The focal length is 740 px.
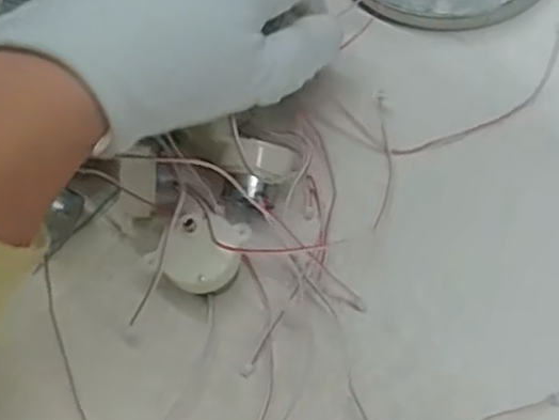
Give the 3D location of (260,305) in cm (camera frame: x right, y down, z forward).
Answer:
(-0.8, 4.1, 32.0)

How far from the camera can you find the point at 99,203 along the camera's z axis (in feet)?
1.183

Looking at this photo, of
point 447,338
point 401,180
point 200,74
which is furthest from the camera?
point 401,180

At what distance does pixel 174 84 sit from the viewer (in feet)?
0.881

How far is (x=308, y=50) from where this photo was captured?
323 mm

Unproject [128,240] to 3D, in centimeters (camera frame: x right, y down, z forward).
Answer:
(-6.8, 1.4, 34.9)

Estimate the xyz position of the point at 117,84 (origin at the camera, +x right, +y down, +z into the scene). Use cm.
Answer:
(-5.4, -4.2, 25.5)

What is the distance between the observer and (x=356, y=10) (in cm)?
38.2

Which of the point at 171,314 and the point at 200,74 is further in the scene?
the point at 171,314

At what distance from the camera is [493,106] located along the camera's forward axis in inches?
13.66

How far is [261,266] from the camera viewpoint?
328 mm

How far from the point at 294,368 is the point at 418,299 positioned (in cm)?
5.9

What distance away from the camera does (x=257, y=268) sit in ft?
1.074

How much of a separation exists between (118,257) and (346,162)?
0.112m

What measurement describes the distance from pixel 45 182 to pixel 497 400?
18.6 centimetres

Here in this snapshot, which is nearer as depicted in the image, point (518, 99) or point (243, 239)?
point (243, 239)

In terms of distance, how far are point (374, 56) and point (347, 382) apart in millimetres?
163

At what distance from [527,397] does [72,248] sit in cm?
21.0

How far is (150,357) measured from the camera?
0.317 meters

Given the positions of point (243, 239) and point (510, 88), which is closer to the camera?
point (243, 239)

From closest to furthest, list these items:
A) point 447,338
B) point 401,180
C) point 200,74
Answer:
point 200,74 < point 447,338 < point 401,180

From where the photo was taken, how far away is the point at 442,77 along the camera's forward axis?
358 millimetres

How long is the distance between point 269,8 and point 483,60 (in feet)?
0.385
